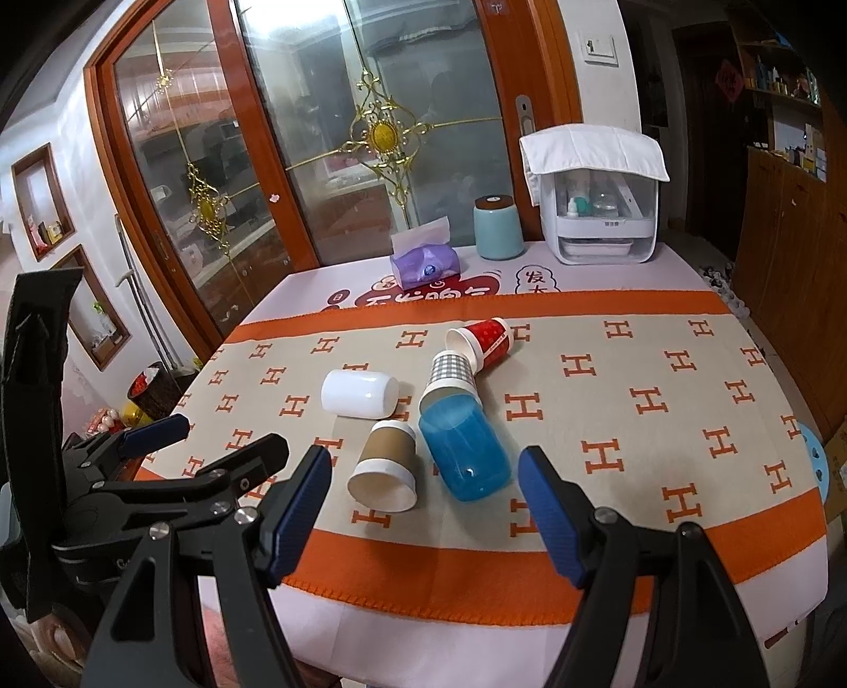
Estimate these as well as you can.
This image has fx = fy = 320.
Cropping in from just one edge, from which edge, bottom or top, would the purple tissue pack survive longer than the blue cup at pixel [466, 450]?
(1) bottom
(2) top
(1)

Pushing a blind up over this picture from the bottom, which disappears first: the purple tissue pack or the blue cup at pixel [466, 450]?
(1) the purple tissue pack
(2) the blue cup
(2)

Suppose a cable pulls the red paper cup at pixel [483, 342] and the purple tissue pack toward the lens at the same speed. Does the red paper cup at pixel [483, 342] arrive first?
(1) no
(2) yes
(2)

